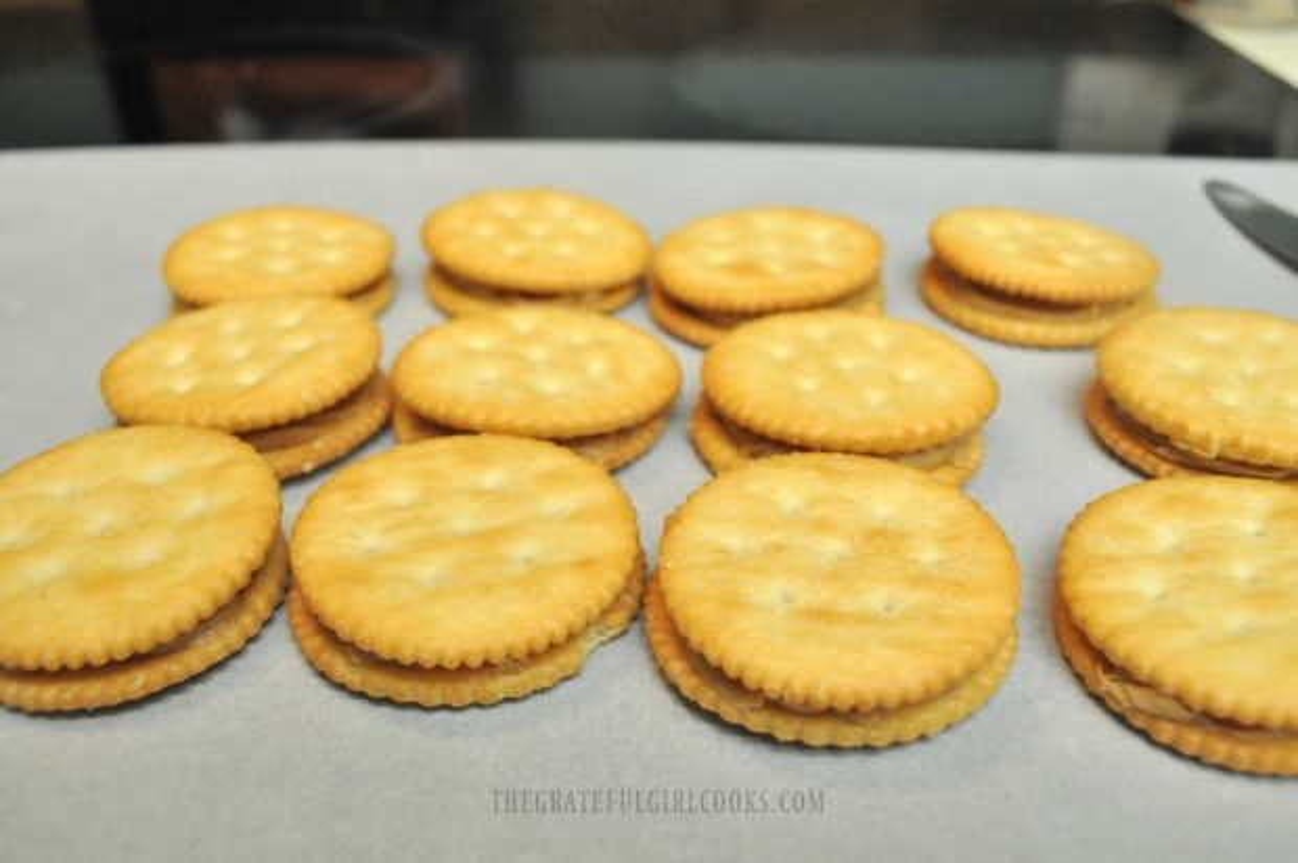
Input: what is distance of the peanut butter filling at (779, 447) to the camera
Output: The peanut butter filling at (779, 447) sits about 27.9 centimetres away.
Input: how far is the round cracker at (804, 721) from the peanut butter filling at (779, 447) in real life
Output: That's roughly 6.0 centimetres.
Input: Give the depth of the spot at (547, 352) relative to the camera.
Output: I'd say 29.5 centimetres.
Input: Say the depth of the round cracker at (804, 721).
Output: 23.0 centimetres from the camera.
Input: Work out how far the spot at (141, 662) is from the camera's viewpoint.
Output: About 23.7 centimetres.
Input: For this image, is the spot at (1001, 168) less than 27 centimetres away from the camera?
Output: no
